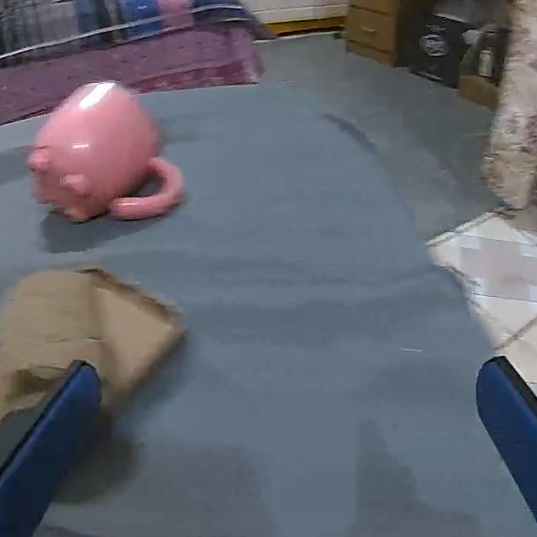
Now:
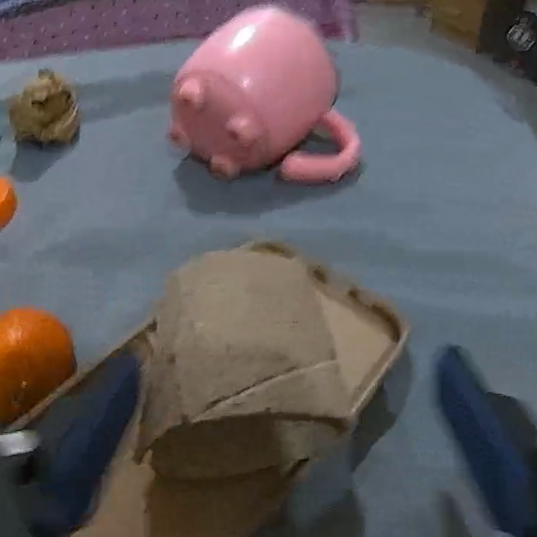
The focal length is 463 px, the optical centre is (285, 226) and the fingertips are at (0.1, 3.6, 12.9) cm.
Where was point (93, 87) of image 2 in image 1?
out of view
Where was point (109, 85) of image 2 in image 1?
out of view
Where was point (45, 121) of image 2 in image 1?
out of view
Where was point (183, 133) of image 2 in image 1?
[42, 193]
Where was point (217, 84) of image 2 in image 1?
[54, 152]
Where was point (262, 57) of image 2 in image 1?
[88, 125]
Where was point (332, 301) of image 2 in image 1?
[129, 304]
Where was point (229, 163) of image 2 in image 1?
[78, 212]
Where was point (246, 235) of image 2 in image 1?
[84, 265]
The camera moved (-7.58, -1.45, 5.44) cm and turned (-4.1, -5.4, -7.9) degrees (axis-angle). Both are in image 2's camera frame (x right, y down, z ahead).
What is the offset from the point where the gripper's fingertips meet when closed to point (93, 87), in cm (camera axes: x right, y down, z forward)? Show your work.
Same point in image 1: out of view, so can't triangulate
Estimated depth ≈ 29.6 cm
Right of the camera ≈ -13.6 cm
Down from the camera ≈ -9.8 cm
Offset = (right, down, depth) - fingertips = (-13.6, -9.8, 29.6) - (0.1, 3.6, 12.9) = (-13.7, -13.4, 16.7) cm
Would the fingertips close on that exact spot? no
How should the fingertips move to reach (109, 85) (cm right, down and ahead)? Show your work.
Same point in image 1: out of view, so can't triangulate
Estimated depth ≈ 29.9 cm
Right of the camera ≈ -12.4 cm
Down from the camera ≈ -10.0 cm
Offset = (right, down, depth) - fingertips = (-12.4, -10.0, 29.9) - (0.1, 3.6, 12.9) = (-12.5, -13.6, 17.0) cm
Would the fingertips close on that exact spot? no
